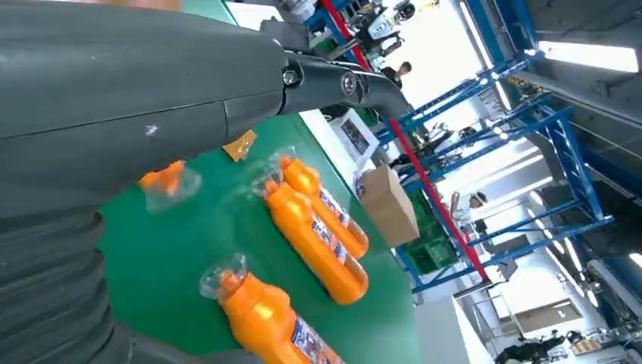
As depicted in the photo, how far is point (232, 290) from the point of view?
37.0 cm

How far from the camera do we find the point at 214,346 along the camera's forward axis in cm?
36.2

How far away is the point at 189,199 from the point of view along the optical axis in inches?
17.25

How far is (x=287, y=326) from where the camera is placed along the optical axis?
1.257 ft

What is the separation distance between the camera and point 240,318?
0.367 meters
